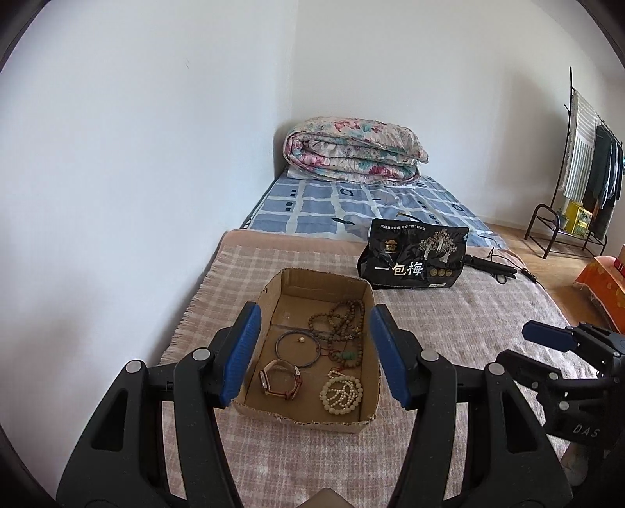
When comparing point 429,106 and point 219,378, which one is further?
point 429,106

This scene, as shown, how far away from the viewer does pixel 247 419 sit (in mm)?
246

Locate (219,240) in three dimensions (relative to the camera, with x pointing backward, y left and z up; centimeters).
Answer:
(-58.7, 24.1, 1.6)

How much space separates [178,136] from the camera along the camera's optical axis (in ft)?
1.10

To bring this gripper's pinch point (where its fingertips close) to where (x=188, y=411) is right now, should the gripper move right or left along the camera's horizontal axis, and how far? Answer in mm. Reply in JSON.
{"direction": "left", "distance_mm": 35}

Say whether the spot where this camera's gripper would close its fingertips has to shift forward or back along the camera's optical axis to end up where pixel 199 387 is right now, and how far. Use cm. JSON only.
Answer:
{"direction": "back", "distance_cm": 7.1}

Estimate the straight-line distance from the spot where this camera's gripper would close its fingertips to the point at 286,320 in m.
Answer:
0.28

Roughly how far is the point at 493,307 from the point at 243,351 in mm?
583

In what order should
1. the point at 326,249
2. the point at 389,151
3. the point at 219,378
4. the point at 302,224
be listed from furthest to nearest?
the point at 389,151 → the point at 302,224 → the point at 326,249 → the point at 219,378

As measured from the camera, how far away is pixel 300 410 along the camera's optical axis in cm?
26.1

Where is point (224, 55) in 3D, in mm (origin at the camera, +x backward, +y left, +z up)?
(-397, 207, 441)

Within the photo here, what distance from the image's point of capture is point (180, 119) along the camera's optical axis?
0.33 m

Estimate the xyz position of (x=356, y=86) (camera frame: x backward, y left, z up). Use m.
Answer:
(-1.310, -0.277, 1.051)

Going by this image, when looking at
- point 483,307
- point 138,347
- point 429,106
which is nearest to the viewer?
point 138,347

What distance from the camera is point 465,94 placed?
48.68 inches

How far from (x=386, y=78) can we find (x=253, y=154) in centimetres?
115.2

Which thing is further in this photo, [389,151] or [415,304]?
[389,151]

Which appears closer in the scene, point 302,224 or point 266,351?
point 266,351

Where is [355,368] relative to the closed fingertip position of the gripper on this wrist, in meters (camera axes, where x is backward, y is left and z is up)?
(-0.196, -0.063, -0.149)

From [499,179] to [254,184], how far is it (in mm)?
1947

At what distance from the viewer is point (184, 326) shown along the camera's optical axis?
35.8cm

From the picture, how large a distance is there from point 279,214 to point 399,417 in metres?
0.70

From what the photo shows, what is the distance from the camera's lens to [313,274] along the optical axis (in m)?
0.43

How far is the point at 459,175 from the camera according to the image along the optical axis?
1.57 metres

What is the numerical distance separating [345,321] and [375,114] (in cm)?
147.2

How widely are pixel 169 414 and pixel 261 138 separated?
35.48 inches

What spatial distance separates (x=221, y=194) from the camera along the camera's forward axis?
567mm
